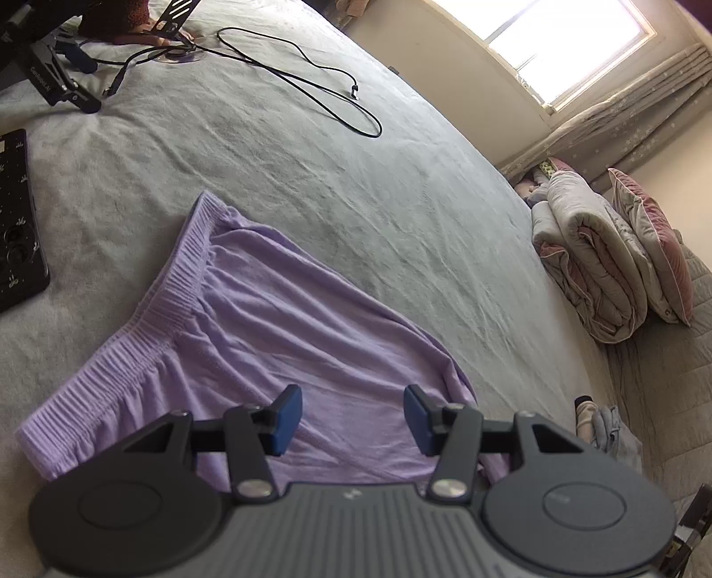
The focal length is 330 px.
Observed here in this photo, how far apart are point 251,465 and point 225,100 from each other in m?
0.399

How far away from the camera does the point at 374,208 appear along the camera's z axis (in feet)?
1.277

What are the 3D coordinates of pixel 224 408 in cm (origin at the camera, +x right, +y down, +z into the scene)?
(-6.9, 5.2, 16.8)

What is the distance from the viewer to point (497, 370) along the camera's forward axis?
1.284 ft

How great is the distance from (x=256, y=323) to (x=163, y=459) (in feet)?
0.467

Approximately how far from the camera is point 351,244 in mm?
318

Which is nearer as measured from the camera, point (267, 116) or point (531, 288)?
point (267, 116)

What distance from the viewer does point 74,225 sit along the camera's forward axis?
15.3cm

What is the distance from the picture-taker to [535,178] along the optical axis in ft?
5.838

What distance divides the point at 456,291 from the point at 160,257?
347 mm

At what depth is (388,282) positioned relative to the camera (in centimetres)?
33.0

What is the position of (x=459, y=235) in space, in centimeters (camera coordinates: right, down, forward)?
(18.1, -13.0, 52.4)

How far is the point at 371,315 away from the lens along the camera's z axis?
0.923ft

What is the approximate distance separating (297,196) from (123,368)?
0.227 metres

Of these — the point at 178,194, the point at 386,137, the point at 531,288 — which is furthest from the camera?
the point at 531,288

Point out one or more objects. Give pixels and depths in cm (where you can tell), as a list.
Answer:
- grey bedsheet [401,214]: 42.8 cm
- black phone-like slab [18,222]
- lilac shorts [276,338]: 21.0 cm

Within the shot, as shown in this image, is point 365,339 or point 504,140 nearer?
point 365,339

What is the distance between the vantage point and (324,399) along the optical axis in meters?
0.215
